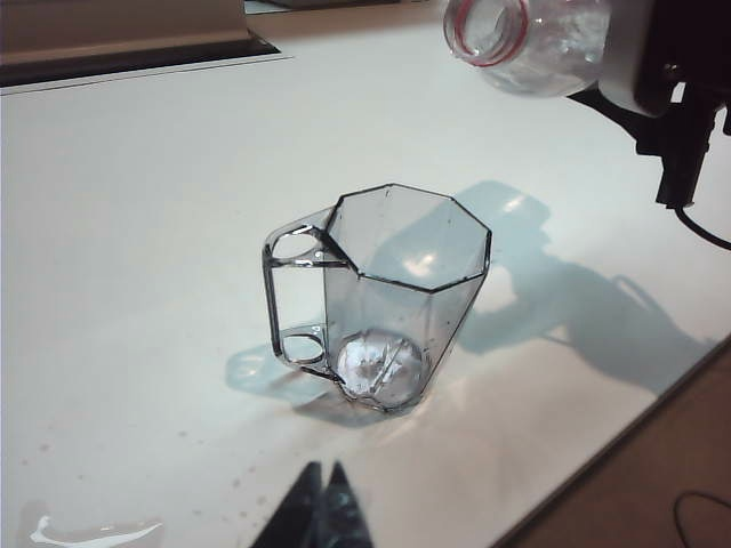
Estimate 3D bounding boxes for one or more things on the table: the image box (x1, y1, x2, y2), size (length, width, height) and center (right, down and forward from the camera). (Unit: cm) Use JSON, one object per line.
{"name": "clear plastic mug", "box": [263, 184, 491, 411], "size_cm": [16.1, 10.4, 10.2], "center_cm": [-0.3, -1.1, 30.5]}

